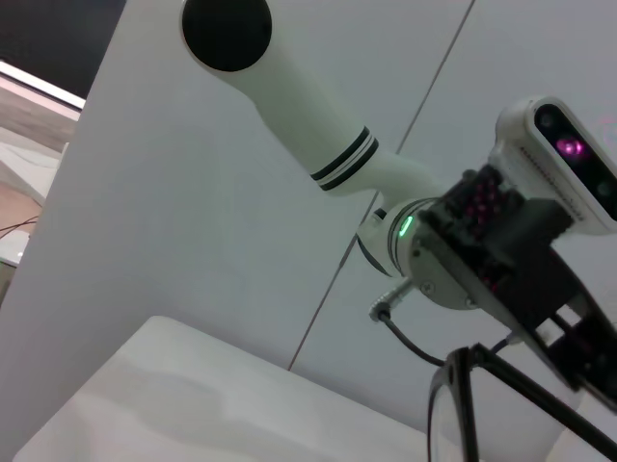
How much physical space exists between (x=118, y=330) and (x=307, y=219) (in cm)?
27.4

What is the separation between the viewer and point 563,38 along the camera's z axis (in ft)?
2.209

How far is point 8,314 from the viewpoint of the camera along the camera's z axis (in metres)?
0.716

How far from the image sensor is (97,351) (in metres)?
0.733

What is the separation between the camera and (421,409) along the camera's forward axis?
2.559 ft

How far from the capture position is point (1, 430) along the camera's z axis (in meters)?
0.731

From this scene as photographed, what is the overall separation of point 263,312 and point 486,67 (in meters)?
0.394

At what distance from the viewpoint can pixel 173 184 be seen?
707mm

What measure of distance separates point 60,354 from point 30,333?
44 mm

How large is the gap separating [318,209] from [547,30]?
33.2 cm

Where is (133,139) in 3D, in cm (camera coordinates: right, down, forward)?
(-21.4, -11.0, 69.2)

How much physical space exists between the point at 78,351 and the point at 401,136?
0.476 meters

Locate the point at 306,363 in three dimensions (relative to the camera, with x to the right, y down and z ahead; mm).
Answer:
(-12, 169, 750)

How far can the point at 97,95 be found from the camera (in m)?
0.677

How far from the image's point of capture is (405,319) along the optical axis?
755 millimetres

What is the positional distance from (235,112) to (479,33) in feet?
0.948

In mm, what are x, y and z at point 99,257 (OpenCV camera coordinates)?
(-265, 31, 724)

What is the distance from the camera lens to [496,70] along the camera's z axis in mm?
668
